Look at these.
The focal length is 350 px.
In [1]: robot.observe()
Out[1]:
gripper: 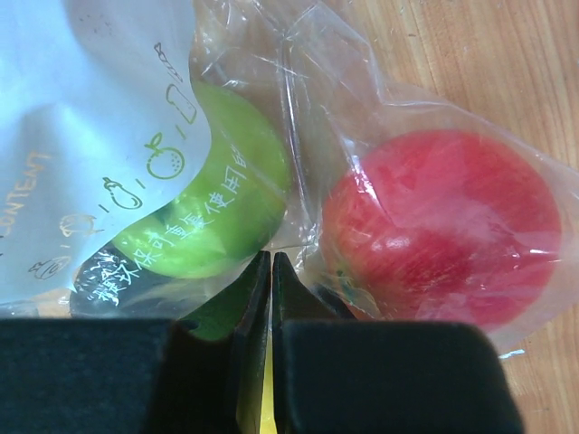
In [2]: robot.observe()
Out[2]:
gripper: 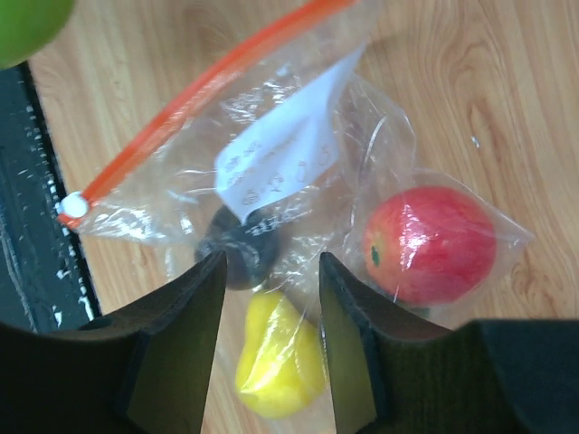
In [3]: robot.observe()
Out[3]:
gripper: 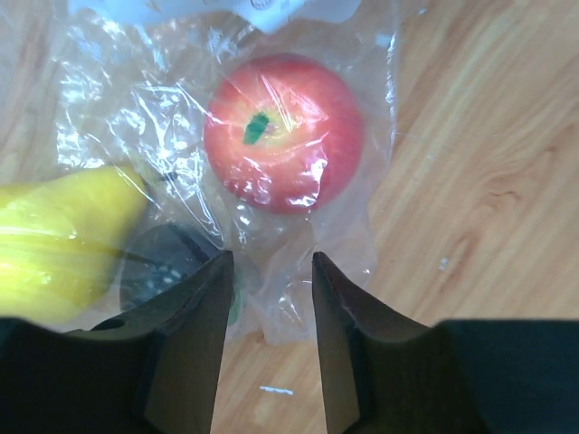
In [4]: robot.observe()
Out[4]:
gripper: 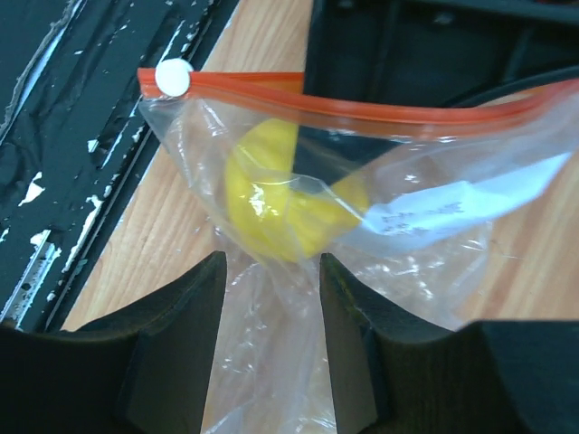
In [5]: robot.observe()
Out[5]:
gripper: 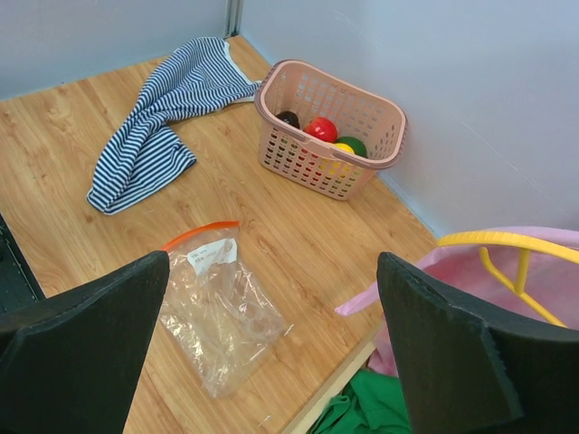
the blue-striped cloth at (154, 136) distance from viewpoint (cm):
72.5
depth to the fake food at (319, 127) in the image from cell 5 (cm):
78.5
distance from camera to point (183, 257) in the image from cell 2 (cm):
31.3
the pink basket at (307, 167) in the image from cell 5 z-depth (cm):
72.4
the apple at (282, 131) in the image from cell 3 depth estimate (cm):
16.9
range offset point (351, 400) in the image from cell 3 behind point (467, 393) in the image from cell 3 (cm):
3.2
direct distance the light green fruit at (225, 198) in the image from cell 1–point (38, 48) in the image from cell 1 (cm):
6.4
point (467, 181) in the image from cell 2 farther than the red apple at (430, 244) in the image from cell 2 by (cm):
6.3
